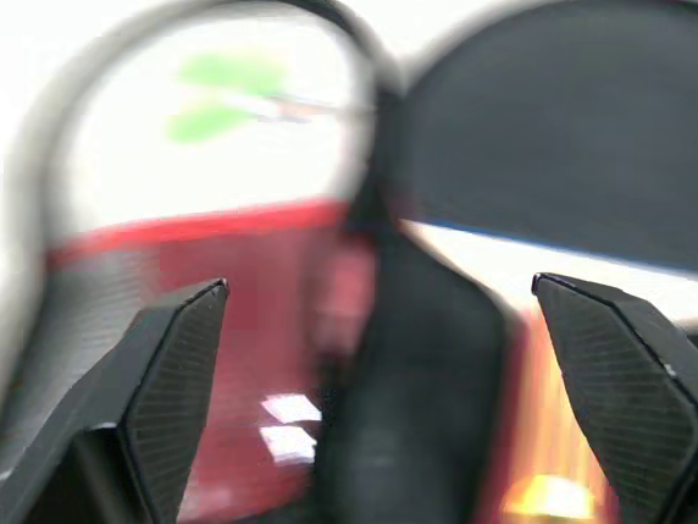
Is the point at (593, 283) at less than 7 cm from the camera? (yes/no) no
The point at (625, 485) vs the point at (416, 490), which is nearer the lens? the point at (625, 485)
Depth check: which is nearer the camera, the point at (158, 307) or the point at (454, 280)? the point at (158, 307)
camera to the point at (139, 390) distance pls 6.3 cm
